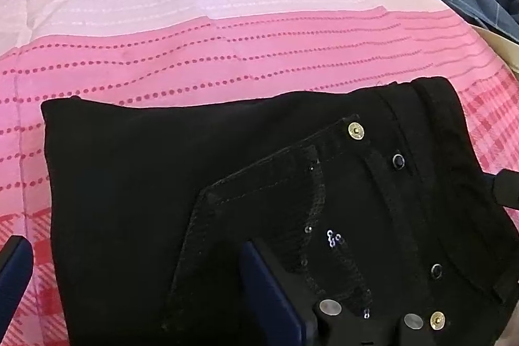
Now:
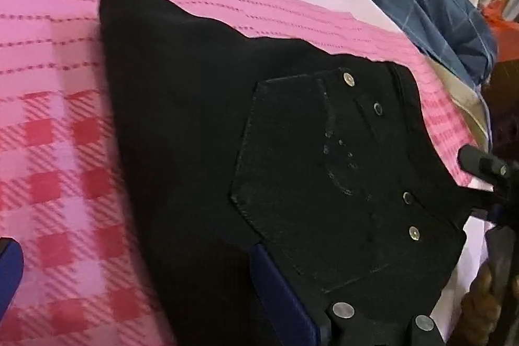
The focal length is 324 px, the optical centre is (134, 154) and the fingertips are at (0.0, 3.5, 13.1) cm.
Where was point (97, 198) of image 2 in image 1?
[52, 315]
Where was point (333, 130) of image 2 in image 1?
[319, 219]
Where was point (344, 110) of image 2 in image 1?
[341, 184]
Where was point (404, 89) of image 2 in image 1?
[440, 116]
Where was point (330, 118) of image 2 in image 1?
[316, 204]
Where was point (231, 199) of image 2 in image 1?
[160, 327]
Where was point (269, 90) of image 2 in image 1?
[217, 198]
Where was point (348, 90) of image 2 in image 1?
[353, 149]
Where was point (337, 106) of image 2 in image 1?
[330, 181]
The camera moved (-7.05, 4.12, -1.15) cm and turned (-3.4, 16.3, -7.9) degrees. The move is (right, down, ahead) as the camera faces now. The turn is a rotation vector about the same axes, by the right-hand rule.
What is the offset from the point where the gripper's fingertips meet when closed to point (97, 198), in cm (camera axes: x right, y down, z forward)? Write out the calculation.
Match in image 1: (52, 315)
Lens distortion: too large to triangulate
Depth by eye ~ 13.3 cm
Right of the camera = (x - centre x) * depth / focal length = (97 - 134) * 13.3 / 324 = -1.5 cm
Down from the camera = (y - centre y) * depth / focal length = (198 - 154) * 13.3 / 324 = 1.8 cm
Offset = (right, down, depth) - fingertips = (-1.5, 1.8, 13.3) - (0.0, 3.5, 13.1) = (-1.5, -1.7, 0.2) cm
Between the fingers? maybe
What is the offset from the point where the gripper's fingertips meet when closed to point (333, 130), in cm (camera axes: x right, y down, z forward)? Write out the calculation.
Match in image 1: (319, 219)
Lens distortion: too large to triangulate
Depth by eye ~ 15.2 cm
Right of the camera ~ 10.9 cm
Down from the camera ~ -1.3 cm
Offset = (right, down, depth) - fingertips = (10.9, -1.3, 15.2) - (0.0, 3.5, 13.1) = (10.9, -4.8, 2.1) cm
Between the fingers? no
